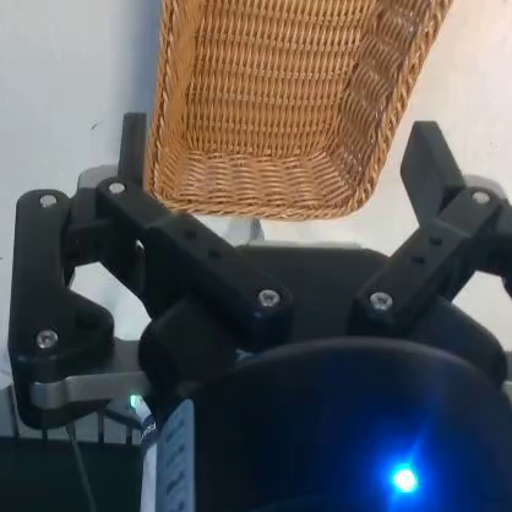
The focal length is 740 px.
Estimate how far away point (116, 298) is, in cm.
82.6
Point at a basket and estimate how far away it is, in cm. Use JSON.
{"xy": [298, 37], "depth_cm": 57.3}
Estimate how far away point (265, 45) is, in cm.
57.9
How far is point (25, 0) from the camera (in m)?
0.576
